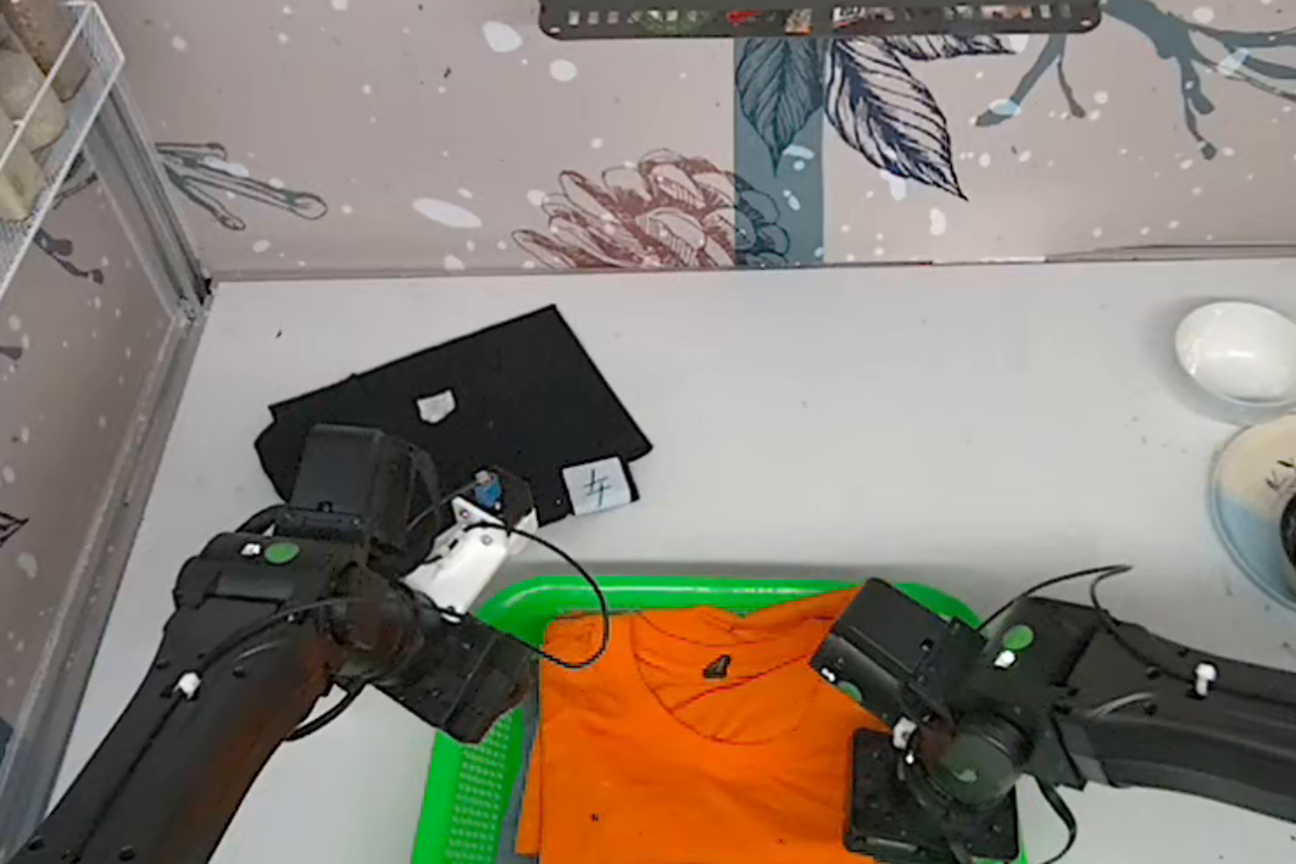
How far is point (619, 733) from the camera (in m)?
0.885
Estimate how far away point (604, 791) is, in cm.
87.2
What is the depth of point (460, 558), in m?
0.767
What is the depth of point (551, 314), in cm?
120.0
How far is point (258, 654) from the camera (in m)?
0.549
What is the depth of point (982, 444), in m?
1.100
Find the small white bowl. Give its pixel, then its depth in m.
(1237, 353), 1.127 m
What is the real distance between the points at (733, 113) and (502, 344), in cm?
30.2
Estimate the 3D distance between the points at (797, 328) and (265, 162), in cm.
51.9
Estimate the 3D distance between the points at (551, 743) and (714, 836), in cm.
13.2
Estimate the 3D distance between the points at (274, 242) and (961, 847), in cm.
87.9
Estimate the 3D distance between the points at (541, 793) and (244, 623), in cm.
36.3
